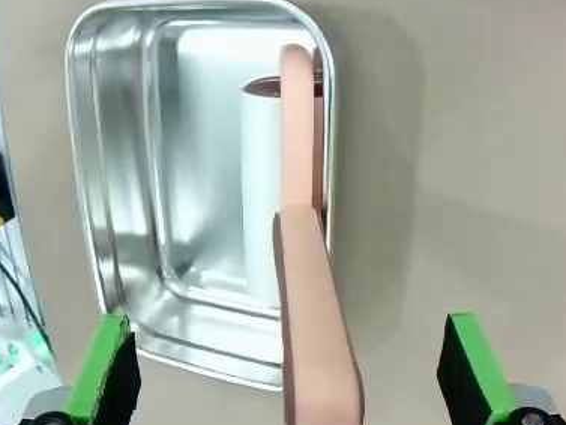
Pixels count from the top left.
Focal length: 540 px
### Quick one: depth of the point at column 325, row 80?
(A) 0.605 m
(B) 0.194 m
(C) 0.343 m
B

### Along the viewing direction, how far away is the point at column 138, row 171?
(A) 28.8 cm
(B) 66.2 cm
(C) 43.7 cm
A

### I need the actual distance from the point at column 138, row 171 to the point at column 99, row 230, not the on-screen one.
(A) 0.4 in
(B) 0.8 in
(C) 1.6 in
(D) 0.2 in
C

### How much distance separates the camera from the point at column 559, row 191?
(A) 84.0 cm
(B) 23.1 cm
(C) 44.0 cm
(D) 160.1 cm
B

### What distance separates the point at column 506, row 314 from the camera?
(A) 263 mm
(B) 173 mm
A

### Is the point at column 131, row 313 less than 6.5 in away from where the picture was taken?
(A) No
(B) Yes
A

